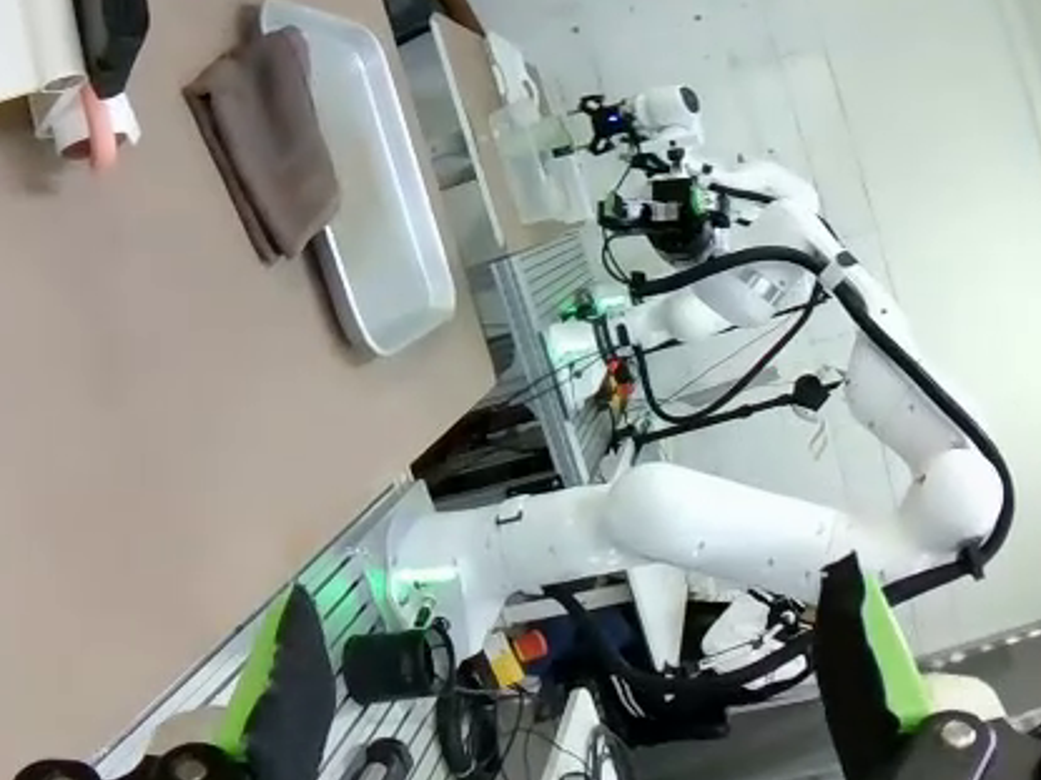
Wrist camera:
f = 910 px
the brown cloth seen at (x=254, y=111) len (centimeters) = 17.2
